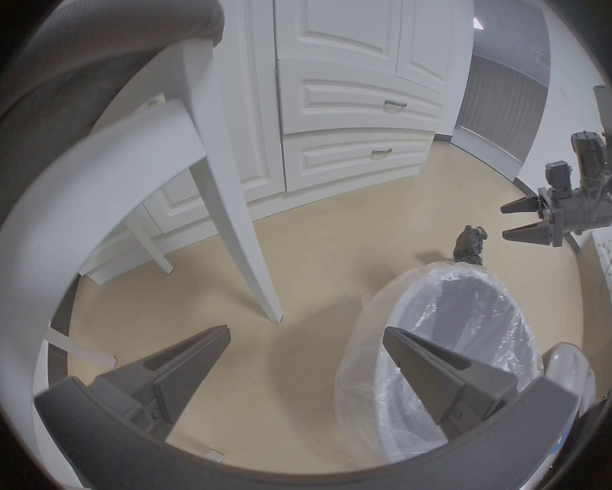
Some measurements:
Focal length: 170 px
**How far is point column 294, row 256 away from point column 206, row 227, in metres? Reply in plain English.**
The actual distance between point column 294, row 256 and point column 206, row 227 is close to 0.297 m.

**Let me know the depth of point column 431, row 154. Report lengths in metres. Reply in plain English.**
Point column 431, row 154 sits 1.119 m from the camera.

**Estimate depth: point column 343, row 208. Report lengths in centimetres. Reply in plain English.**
The range from the camera to point column 343, row 208 is 61.2 cm.

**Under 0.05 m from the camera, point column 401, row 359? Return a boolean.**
False

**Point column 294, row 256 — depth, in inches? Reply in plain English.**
Seen from the camera, point column 294, row 256 lies at a depth of 18.7 in.

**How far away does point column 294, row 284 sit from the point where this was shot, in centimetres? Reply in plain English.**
Point column 294, row 284 sits 42.0 cm from the camera.

